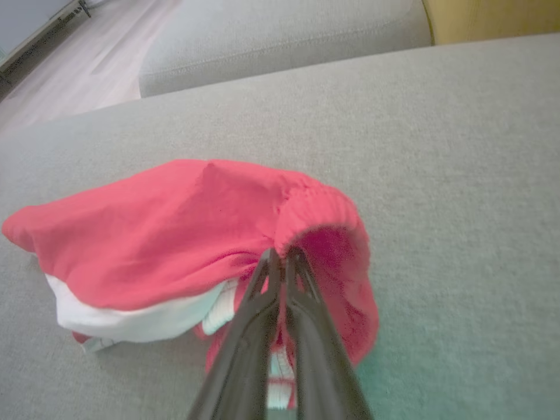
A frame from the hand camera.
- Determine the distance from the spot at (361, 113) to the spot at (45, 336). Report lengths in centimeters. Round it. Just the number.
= 32
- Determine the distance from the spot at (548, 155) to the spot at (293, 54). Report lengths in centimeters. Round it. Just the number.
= 41
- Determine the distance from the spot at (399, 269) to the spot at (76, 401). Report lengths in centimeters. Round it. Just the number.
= 23
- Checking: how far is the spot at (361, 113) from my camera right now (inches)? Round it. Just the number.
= 10
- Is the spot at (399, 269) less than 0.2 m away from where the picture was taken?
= Yes.
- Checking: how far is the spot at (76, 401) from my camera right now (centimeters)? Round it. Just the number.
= 18
